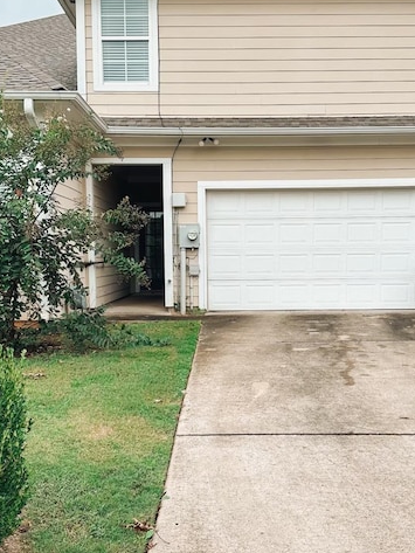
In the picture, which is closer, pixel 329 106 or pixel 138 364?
pixel 138 364

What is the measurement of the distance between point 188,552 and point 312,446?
171cm

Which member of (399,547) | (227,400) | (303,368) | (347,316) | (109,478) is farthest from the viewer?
(347,316)

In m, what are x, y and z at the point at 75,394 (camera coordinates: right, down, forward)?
(-1.12, 1.01, 5.66)

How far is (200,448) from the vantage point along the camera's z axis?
4.48m

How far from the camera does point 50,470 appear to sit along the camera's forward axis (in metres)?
3.88

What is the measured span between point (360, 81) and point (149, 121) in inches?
138

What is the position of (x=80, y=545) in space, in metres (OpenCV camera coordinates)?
(-0.59, 1.24, 3.01)

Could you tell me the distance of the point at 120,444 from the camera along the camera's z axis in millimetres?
4389

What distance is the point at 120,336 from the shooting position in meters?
8.05

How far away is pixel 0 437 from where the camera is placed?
2.52m

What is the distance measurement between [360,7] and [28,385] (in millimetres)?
8409

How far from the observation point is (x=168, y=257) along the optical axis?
10.9 meters

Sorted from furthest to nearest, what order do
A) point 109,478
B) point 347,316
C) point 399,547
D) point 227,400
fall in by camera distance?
point 347,316
point 227,400
point 109,478
point 399,547

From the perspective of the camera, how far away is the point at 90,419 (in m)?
4.93

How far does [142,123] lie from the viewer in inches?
417

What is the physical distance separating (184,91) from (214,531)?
8850 millimetres

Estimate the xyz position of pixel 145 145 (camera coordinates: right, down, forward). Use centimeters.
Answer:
(-97, -203, 1066)

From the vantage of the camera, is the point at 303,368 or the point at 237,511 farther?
the point at 303,368

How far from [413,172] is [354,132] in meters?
1.21

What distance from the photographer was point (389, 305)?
10.9 metres

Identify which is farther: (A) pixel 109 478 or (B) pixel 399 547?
(A) pixel 109 478

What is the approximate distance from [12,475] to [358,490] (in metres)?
2.04
